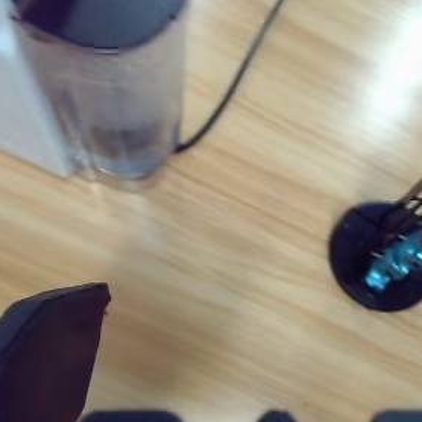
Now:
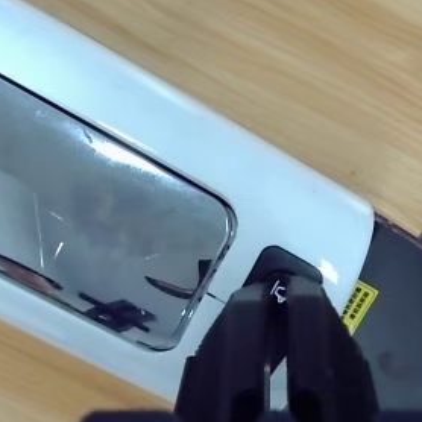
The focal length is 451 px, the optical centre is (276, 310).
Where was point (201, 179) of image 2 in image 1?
out of view
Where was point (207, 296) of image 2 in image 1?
out of view
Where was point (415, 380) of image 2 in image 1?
out of view
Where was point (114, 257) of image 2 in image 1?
out of view
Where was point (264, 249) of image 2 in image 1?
out of view
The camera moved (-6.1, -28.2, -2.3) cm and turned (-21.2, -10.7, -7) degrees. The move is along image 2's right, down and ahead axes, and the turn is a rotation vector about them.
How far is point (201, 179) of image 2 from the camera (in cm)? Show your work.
In image 1: out of view, so can't triangulate
Depth by eye ≈ 13.0 cm
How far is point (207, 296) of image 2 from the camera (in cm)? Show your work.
In image 1: out of view, so can't triangulate
Depth by eye ≈ 13.4 cm
